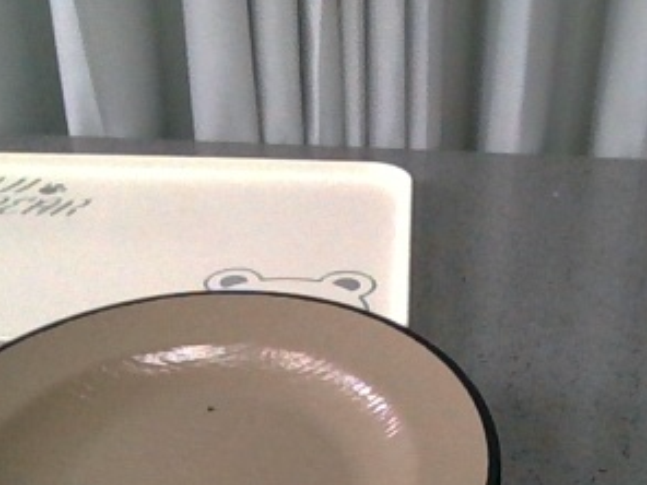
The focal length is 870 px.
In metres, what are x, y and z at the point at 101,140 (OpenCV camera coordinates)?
(-0.181, -0.082, 0.734)

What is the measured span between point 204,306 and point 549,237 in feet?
0.899

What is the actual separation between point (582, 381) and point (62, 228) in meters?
0.348

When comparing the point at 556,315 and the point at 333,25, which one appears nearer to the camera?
the point at 556,315

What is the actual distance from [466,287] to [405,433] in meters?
0.194

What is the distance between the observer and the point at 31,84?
765 mm

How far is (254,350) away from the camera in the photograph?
1.255 ft

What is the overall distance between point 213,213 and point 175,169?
0.077m

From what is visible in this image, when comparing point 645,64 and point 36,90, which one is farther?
point 36,90

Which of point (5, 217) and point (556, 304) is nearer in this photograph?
point (556, 304)

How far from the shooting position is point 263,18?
685 mm

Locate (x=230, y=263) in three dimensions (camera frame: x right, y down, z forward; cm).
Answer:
(-5.6, 1.3, 53.5)

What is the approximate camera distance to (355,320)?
15.01 inches

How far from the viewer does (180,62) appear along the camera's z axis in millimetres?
735

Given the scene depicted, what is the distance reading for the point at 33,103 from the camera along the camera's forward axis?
77.2 cm

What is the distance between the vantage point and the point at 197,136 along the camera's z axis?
743mm

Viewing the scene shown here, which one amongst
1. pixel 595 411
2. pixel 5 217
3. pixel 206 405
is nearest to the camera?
pixel 206 405

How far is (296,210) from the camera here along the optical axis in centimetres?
60.5

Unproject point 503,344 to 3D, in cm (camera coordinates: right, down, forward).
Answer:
(9.5, 5.4, 45.2)

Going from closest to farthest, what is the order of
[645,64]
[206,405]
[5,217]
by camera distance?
1. [206,405]
2. [5,217]
3. [645,64]

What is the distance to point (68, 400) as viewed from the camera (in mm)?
357

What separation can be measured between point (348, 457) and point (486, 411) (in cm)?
5.6

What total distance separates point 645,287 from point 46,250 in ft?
1.206
